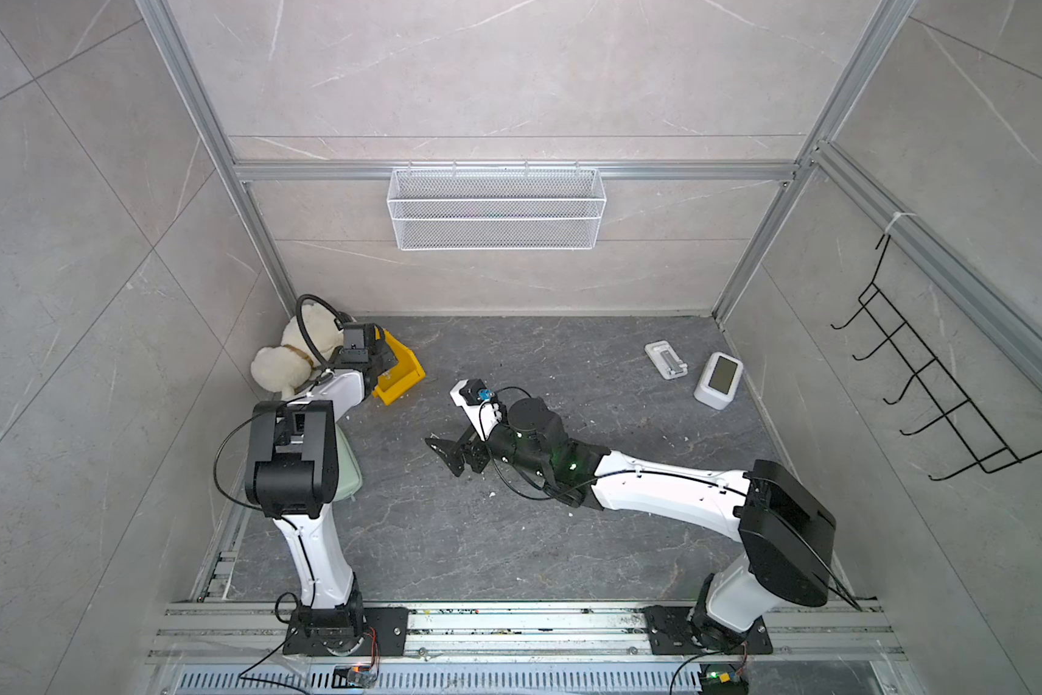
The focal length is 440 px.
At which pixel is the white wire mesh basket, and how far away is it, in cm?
(434, 214), 90.5 cm
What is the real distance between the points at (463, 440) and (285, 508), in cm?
25.2
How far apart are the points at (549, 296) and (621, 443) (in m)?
0.443
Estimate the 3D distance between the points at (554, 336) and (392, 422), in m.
0.479
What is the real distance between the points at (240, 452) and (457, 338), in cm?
57.7
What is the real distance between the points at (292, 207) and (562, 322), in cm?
72.9
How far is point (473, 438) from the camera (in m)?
0.670
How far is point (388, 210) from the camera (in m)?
0.877
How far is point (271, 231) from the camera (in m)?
1.073
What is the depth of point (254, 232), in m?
1.024
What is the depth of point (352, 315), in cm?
124.4
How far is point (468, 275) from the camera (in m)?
1.175
